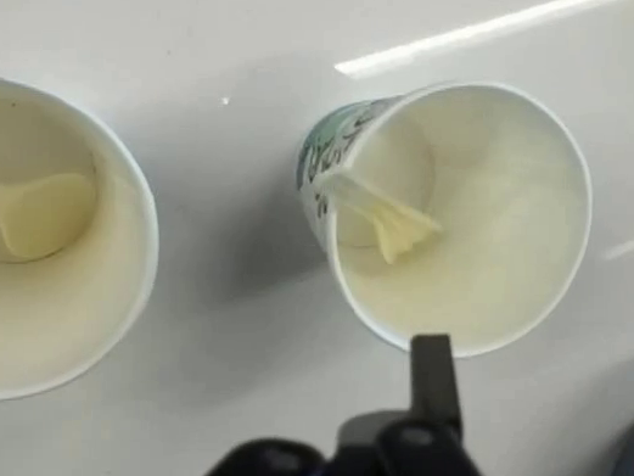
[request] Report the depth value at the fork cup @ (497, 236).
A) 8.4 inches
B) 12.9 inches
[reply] B
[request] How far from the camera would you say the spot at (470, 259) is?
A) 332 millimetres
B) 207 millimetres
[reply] A
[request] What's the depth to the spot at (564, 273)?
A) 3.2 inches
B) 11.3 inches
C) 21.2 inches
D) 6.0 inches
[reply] B
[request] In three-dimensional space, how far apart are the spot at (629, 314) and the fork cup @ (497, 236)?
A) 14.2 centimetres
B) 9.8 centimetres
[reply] A
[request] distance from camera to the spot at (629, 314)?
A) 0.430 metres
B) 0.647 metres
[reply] A
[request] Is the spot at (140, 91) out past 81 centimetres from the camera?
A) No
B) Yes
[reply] A
